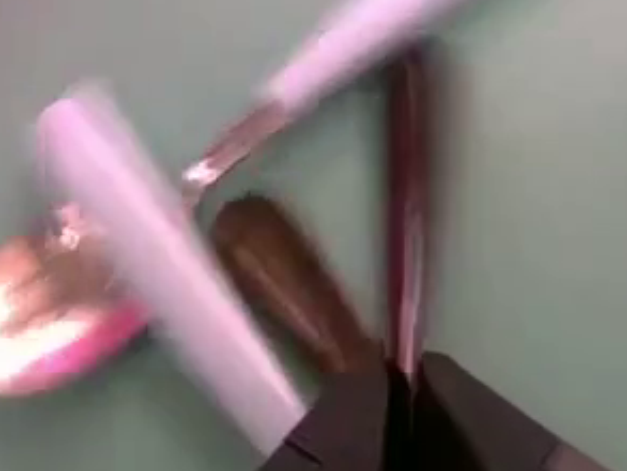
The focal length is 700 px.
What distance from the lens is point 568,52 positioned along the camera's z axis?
12.7cm

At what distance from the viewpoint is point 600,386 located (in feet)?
0.351

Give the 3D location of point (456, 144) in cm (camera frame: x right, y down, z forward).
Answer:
(2.6, -1.6, 12.5)

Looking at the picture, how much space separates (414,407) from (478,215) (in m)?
0.037

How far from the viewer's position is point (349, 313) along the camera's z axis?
0.116 m

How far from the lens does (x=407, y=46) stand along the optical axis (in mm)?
129

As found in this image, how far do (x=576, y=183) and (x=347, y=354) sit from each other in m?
0.049

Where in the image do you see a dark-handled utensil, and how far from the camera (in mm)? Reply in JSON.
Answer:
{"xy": [407, 193], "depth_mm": 118}

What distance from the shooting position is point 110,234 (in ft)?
0.384

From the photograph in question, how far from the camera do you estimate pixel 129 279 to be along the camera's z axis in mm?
116

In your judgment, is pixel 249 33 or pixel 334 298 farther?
pixel 249 33

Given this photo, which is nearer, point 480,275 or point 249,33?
point 480,275

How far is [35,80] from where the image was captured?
0.148 meters

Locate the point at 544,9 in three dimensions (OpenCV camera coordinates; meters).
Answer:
(0.043, -0.042, 0.131)

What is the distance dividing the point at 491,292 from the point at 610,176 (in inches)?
1.15

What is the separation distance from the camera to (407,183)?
119mm

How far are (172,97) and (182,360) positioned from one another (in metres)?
0.052

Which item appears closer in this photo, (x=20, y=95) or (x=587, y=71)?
(x=587, y=71)
